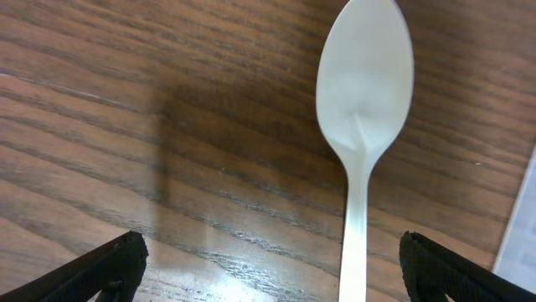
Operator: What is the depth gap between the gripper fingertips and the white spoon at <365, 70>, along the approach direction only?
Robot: Around 3.5 centimetres forward.
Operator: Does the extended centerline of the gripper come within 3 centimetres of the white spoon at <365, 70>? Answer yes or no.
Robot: No.
